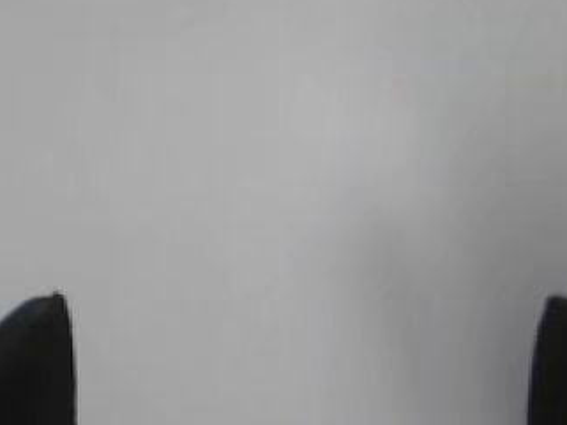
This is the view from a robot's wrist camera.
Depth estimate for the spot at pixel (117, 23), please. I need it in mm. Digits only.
410
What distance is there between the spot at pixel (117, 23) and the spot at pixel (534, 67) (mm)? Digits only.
195
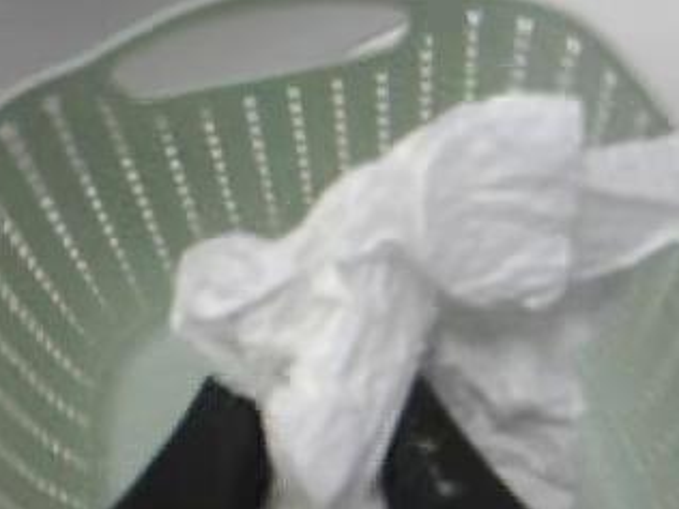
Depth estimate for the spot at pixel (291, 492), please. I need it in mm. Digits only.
102
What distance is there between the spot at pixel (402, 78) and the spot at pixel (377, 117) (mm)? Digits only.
13
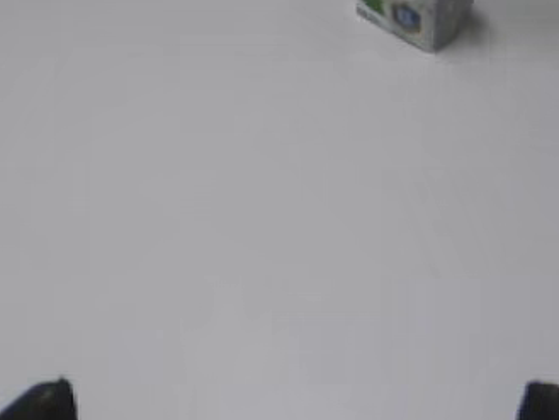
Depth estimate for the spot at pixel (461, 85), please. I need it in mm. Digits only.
480
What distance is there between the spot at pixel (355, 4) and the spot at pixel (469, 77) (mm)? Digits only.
94
